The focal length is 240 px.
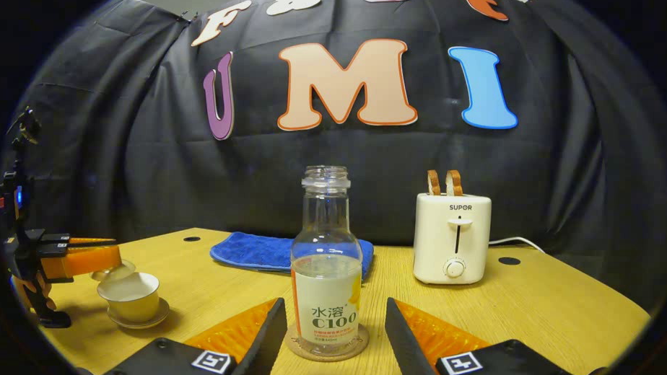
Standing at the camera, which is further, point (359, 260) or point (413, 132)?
point (413, 132)

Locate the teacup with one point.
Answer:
[129,295]

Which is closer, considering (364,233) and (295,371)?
(295,371)

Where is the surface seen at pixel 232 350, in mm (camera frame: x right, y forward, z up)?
(-47, 71, -82)

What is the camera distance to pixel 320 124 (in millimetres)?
597

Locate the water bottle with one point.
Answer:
(326, 270)

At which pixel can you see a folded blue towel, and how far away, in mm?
[255, 252], 418 mm

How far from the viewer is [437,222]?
1.032 ft

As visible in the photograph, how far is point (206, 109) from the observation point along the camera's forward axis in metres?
0.698

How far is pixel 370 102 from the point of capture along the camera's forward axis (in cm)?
55.7

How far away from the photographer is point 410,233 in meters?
0.550

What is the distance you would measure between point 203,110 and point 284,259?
2.246ft

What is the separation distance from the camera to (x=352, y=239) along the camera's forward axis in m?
0.171

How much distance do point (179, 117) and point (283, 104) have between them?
430 mm

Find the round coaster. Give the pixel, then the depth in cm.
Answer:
(326,350), 15.6 cm

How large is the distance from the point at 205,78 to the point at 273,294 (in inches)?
34.59

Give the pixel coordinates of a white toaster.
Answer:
[452,238]

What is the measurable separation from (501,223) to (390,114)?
1.410ft

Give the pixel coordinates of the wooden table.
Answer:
(530, 306)

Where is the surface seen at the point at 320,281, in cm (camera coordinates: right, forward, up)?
(-1.0, 15.2, -7.6)

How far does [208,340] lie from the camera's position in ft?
0.246

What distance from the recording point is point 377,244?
1.889 ft

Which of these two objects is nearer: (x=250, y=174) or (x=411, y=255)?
(x=411, y=255)
